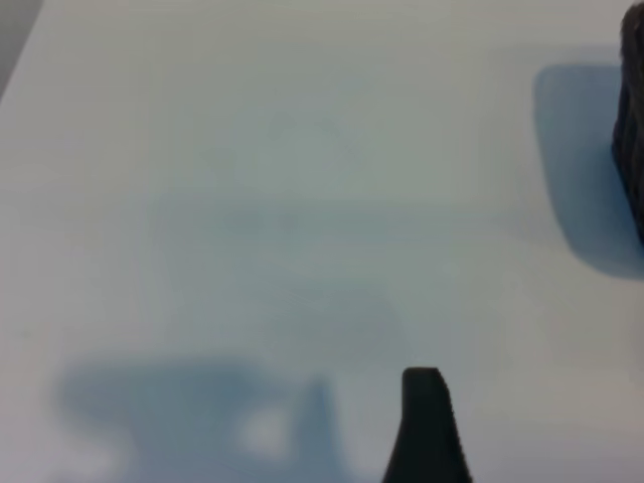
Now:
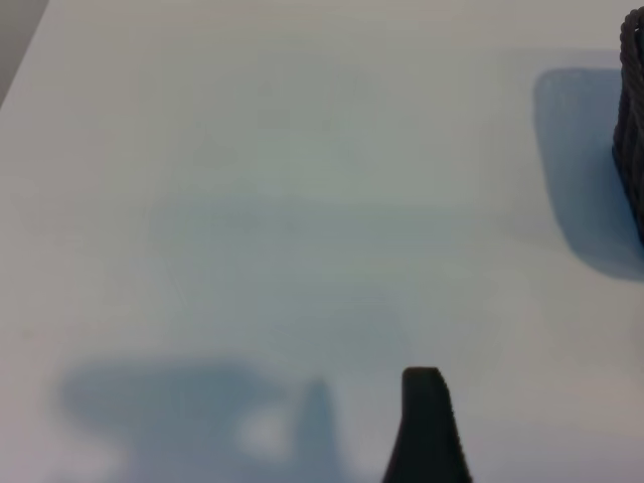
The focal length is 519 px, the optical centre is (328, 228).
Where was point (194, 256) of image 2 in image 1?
[194, 242]
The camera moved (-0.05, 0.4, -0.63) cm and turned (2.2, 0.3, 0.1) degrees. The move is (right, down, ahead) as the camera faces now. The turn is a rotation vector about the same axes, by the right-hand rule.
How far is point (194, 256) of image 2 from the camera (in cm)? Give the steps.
Same point in image 1: (194, 242)
Lens distortion: small
Corrected for the turn = (194, 242) rotated by (-2.2, -0.3, -0.1) degrees = (191, 262)
Parallax in y = 262 - 256 = 6 px, too small to triangulate
Depth ≈ 33.4 cm
